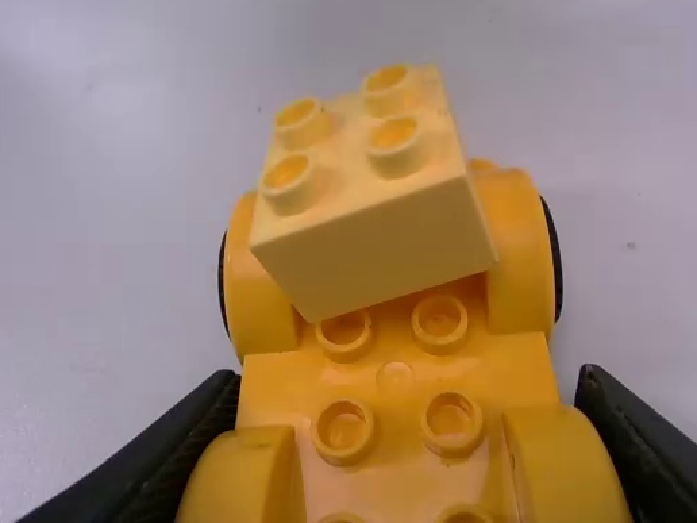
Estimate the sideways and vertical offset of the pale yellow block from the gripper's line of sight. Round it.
Left by 0 cm; up by 4 cm
